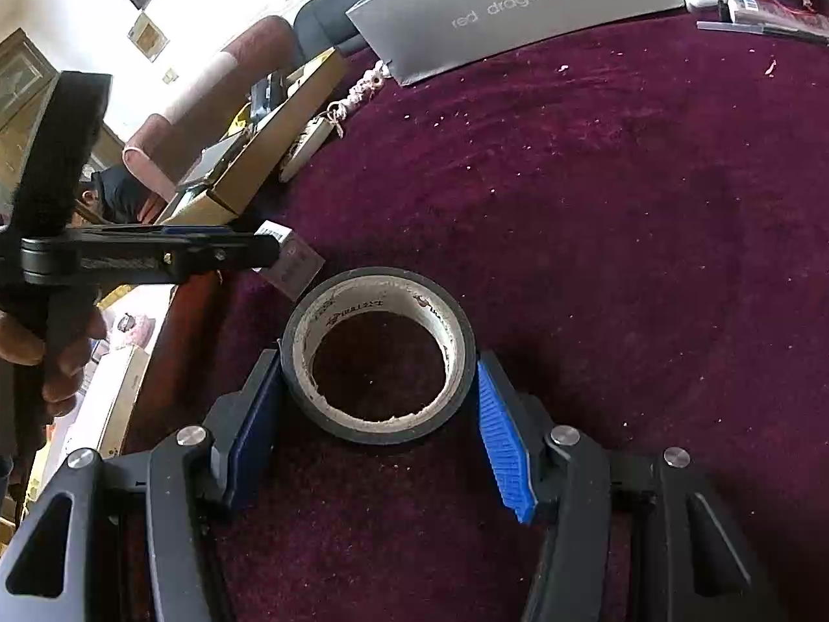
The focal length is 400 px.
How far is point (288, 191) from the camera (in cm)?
38.1
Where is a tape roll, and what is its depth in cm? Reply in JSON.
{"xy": [367, 289], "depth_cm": 13.0}
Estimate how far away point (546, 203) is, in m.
0.183
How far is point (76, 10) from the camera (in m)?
1.800
